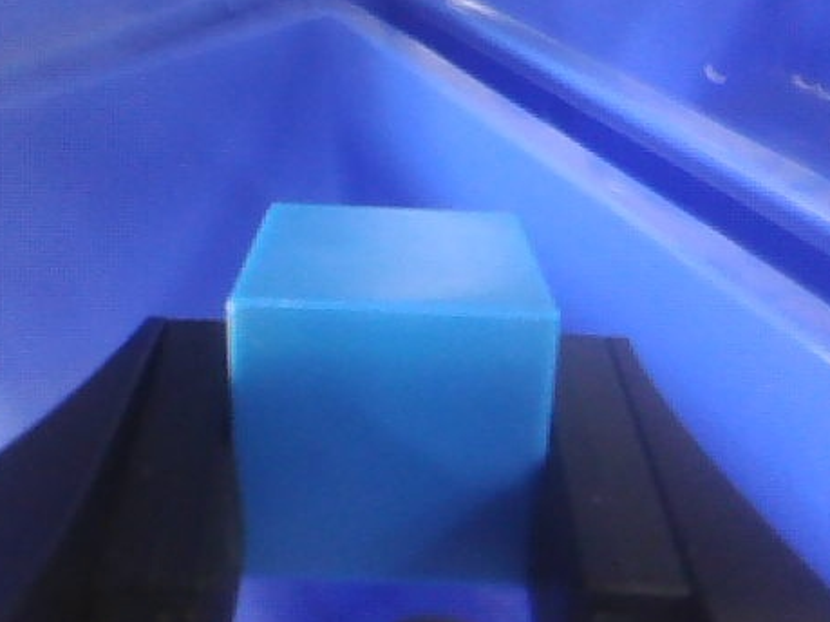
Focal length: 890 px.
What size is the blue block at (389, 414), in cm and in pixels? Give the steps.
True size ≈ 4.5 cm
Edges: (383, 578), (397, 211)
Size in pixels = √((397 − 383)² + (578 − 211)²) = 367 px
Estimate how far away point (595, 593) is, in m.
0.07
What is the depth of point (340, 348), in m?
0.10
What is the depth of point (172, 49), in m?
0.47
